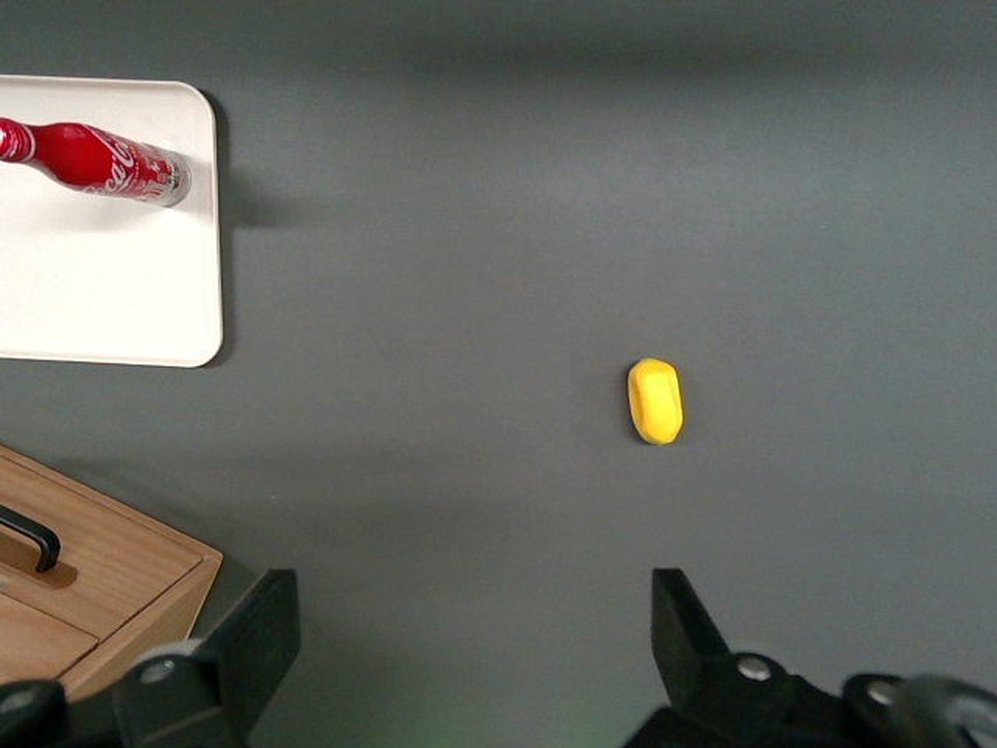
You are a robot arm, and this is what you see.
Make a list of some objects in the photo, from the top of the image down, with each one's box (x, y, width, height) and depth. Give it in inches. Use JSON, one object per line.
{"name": "white tray", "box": [0, 76, 223, 290], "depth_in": 23.3}
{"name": "red bottle", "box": [0, 117, 190, 90], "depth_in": 17.4}
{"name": "yellow object", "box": [628, 358, 54, 86], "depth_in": 21.7}
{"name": "wooden drawer box", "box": [0, 447, 221, 253], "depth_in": 20.9}

